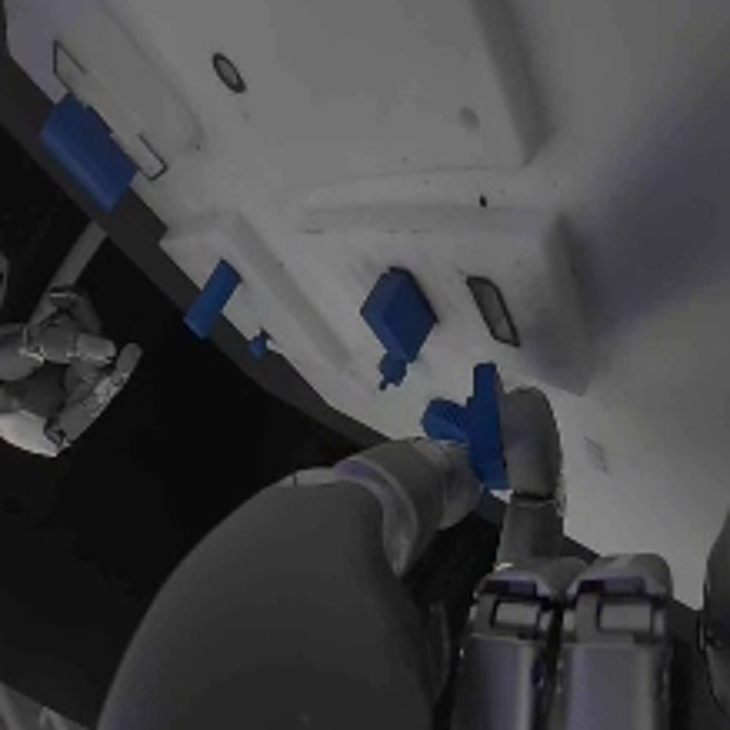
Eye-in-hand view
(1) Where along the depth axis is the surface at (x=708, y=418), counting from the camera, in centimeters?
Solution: 10.6 cm or so.
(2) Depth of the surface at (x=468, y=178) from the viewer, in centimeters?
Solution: Close to 11.7 cm.
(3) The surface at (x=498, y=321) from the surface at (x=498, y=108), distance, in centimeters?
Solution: Looks like 6.2 cm.
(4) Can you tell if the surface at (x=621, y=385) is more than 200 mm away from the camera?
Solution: No
